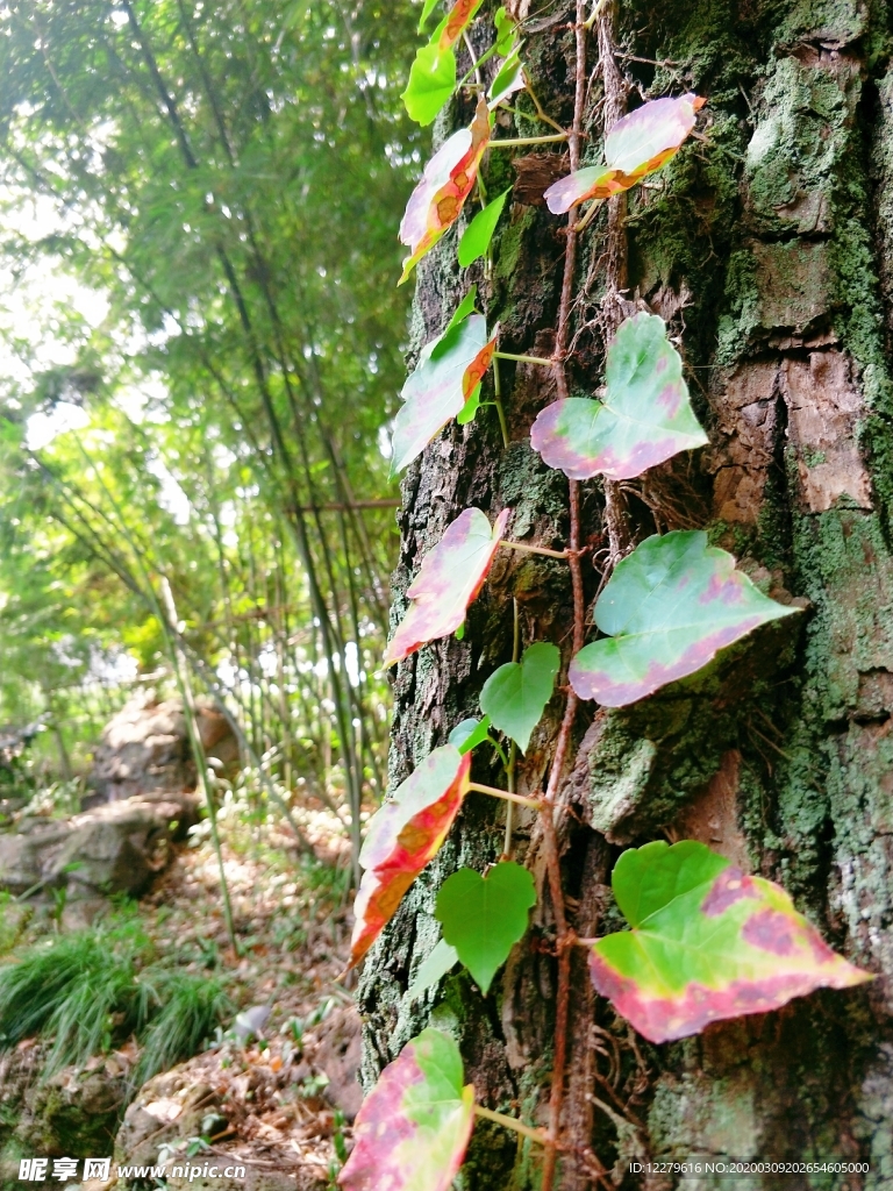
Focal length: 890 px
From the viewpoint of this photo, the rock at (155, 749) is 3.78 metres away.
